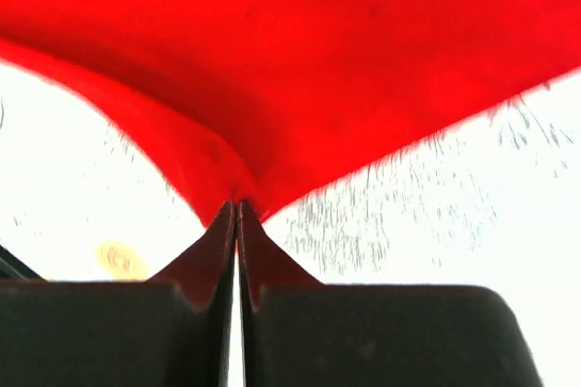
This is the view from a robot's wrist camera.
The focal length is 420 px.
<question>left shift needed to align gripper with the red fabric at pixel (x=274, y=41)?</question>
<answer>no</answer>
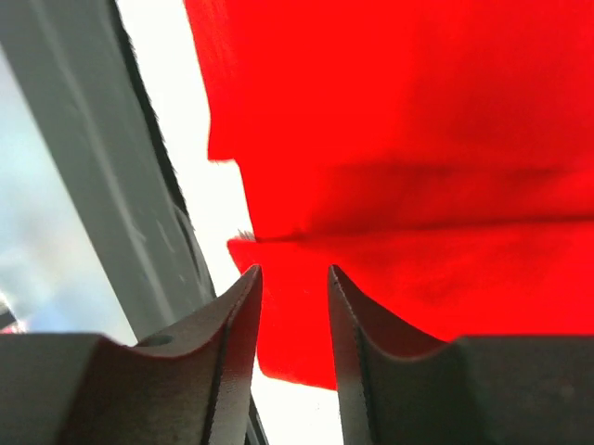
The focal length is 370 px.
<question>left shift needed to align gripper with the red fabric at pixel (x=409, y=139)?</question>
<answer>no</answer>
